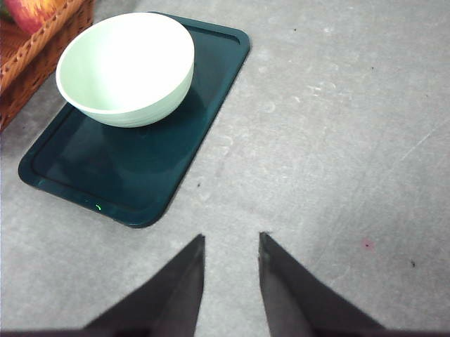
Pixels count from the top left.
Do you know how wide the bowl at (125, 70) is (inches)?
5.1 in or so.
